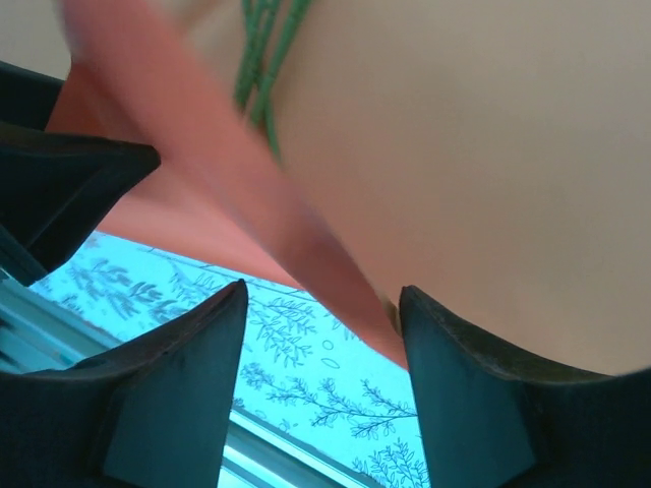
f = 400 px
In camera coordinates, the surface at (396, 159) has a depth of twenty-one centimetres.
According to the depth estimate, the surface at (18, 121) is nineteen centimetres from the camera.
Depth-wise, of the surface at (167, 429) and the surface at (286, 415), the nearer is the surface at (167, 429).
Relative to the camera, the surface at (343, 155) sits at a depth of twenty-two centimetres.
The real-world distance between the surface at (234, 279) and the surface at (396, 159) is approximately twelve centimetres.
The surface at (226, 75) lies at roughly twenty-three centimetres from the camera.
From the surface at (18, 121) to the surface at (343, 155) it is sixteen centimetres.
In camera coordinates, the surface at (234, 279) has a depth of twenty-five centimetres.
